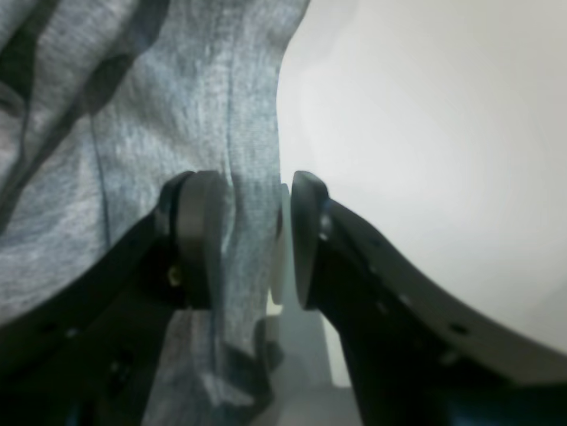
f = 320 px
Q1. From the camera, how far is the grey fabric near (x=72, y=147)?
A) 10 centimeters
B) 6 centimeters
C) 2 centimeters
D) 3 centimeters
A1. A

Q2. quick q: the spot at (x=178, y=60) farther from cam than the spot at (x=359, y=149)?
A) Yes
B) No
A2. B

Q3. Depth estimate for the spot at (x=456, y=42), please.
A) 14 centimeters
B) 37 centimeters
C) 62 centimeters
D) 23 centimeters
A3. A

